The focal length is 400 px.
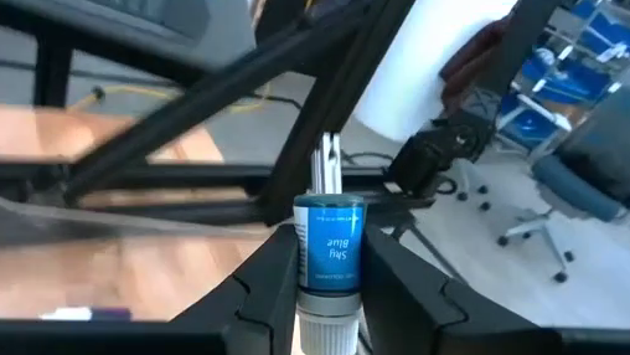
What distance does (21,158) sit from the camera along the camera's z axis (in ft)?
0.990

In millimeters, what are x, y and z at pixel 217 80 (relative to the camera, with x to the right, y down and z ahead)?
(-69, -68, 277)

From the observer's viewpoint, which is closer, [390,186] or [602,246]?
[390,186]

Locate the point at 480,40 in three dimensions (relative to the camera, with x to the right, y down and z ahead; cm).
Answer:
(113.8, -94.7, 282.9)

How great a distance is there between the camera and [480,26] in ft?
9.736

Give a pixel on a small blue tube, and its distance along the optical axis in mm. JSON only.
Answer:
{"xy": [329, 243], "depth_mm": 93}

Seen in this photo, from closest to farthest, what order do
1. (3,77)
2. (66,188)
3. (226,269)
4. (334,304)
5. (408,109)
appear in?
(334,304) < (66,188) < (226,269) < (3,77) < (408,109)

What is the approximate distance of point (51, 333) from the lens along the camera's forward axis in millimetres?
34

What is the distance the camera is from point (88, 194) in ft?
0.871

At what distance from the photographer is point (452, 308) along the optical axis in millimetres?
65

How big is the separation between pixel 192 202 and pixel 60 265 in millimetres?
123

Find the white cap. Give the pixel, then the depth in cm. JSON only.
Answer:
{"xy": [329, 341], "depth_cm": 9.5}

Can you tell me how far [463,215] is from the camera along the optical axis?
9.314ft

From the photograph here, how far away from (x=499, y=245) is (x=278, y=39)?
276.2 cm

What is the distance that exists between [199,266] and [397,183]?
1.109ft

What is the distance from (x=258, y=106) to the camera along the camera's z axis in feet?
9.442

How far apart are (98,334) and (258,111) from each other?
2834mm

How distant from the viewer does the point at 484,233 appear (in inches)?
108.13

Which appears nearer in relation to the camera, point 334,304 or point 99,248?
point 334,304
